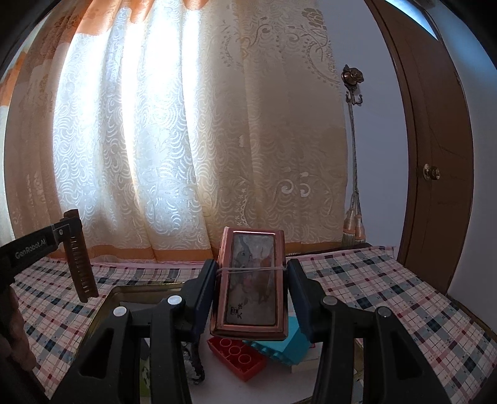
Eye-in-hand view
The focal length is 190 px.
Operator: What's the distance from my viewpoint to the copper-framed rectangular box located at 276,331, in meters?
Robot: 0.088 meters.
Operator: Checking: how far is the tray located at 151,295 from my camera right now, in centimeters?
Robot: 24.2 centimeters.
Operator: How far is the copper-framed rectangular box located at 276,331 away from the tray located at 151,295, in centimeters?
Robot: 23.3 centimeters.
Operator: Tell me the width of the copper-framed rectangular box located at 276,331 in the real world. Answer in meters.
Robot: 0.041 meters.
